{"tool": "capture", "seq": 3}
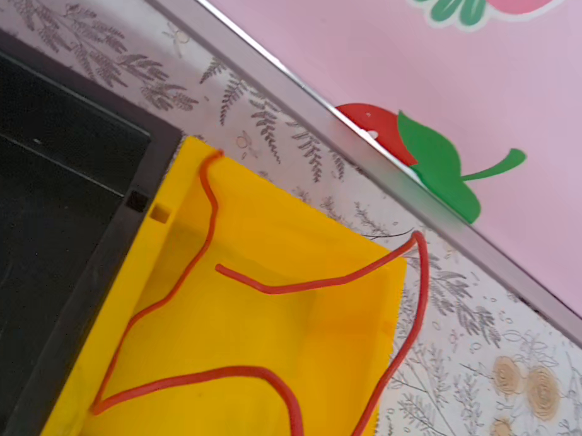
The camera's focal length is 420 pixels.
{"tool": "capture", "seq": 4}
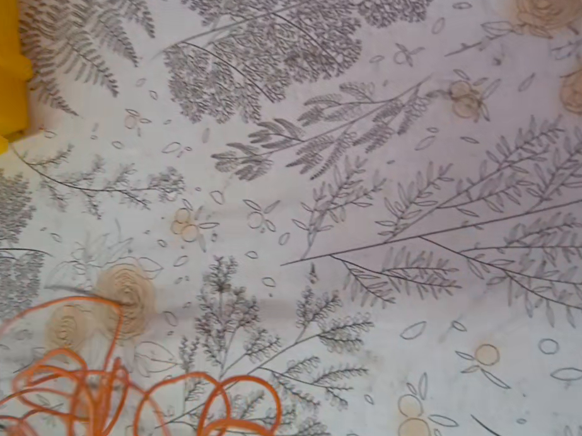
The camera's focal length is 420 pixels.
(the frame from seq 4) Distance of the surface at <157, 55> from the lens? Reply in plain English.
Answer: Around 243 mm.
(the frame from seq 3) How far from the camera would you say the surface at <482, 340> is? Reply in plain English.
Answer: It's roughly 318 mm from the lens.
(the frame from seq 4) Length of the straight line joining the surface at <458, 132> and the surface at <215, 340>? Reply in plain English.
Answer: Approximately 144 mm.
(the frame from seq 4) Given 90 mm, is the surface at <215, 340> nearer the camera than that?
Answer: no
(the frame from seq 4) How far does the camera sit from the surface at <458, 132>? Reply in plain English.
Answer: Around 183 mm.
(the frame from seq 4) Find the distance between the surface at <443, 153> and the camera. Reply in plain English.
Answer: The surface at <443, 153> sits about 184 mm away.
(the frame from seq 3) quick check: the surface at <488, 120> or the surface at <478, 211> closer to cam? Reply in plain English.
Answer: The surface at <488, 120>, by the look of it.
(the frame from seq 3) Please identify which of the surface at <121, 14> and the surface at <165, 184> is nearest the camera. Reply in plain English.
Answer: Going with the surface at <165, 184>.
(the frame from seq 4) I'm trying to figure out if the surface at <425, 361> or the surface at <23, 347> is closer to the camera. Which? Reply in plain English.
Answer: That's the surface at <425, 361>.
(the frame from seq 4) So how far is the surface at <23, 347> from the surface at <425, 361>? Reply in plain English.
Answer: I get 224 mm.
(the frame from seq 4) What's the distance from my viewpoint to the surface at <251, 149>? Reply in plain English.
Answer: That's 215 mm.
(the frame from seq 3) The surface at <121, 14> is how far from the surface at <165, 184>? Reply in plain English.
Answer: ~152 mm
